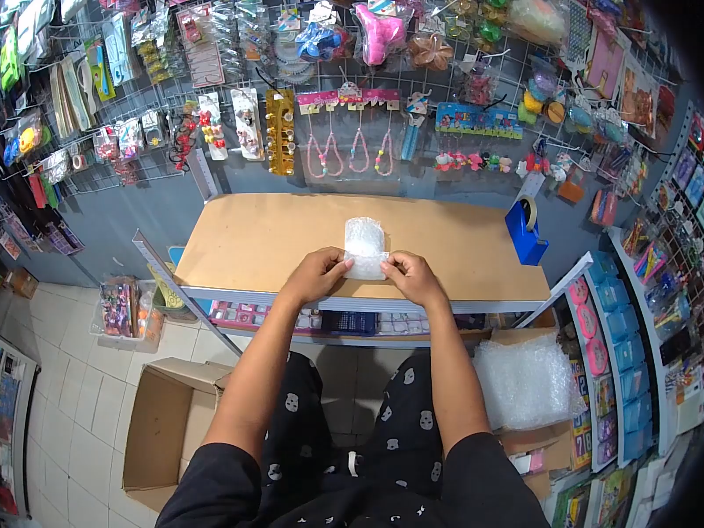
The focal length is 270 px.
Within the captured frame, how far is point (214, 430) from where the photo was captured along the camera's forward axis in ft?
0.94

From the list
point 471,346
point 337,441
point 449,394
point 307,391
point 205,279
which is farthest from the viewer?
point 337,441

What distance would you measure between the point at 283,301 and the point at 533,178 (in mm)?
690

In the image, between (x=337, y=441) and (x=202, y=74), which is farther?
(x=337, y=441)

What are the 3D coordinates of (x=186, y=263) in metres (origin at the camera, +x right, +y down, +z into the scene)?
(-0.372, -0.002, 0.533)

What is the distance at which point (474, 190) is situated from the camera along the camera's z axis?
690 mm

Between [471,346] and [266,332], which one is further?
[471,346]

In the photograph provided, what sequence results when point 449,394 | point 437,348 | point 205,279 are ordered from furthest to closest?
point 205,279, point 437,348, point 449,394

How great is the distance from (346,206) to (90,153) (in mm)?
818

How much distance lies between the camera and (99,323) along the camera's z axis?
98.7 cm

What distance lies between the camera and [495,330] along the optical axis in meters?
0.65

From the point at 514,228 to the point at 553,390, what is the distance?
481 millimetres

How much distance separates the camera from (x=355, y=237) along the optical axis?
1.873 feet

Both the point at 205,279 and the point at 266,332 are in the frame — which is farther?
the point at 205,279

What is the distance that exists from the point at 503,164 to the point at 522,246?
0.21 m

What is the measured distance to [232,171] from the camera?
25.79 inches

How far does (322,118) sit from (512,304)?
585 millimetres

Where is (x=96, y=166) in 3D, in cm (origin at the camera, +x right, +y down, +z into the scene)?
(-85.9, -34.7, 56.7)

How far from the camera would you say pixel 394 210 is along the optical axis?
0.66 m

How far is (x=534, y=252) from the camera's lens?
1.785 ft

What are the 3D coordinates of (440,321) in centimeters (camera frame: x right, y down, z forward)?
(15.6, 9.8, 44.7)

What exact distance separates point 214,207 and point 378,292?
0.48 meters

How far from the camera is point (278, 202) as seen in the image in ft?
2.16
